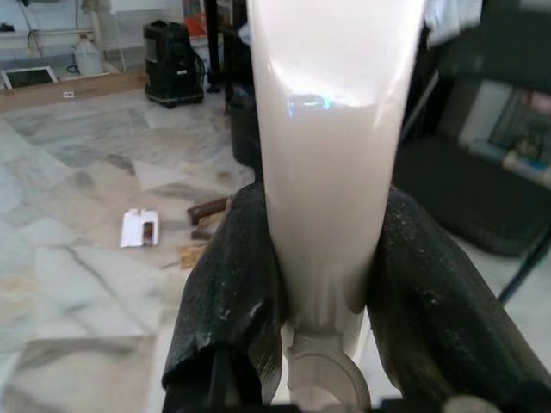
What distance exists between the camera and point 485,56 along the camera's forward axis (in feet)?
2.787

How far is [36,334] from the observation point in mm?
873

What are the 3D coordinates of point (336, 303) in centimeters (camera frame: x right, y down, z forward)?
(1.2, 2.0, 6.9)

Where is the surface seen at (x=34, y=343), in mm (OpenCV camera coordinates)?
(-597, 350, 859)

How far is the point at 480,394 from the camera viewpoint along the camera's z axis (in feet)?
0.248

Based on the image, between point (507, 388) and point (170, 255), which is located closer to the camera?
point (507, 388)

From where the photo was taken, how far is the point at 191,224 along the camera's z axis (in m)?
1.192

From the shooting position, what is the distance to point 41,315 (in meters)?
0.905

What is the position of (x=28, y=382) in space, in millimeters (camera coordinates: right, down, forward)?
(-573, 418, 810)

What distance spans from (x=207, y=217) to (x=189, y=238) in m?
0.099

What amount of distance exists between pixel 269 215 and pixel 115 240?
1175mm

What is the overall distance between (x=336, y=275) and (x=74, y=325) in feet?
3.368

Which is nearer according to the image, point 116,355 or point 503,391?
point 503,391

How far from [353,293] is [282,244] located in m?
0.018

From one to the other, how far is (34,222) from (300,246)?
136.8cm

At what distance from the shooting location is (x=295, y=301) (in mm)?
70

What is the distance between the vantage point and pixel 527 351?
0.260ft

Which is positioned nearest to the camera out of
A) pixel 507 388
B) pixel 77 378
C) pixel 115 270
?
pixel 507 388

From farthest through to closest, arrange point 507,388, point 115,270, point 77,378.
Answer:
1. point 115,270
2. point 77,378
3. point 507,388

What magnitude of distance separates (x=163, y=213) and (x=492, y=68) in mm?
1060

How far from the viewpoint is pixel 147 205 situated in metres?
1.253

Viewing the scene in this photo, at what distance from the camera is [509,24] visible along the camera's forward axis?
83.5cm
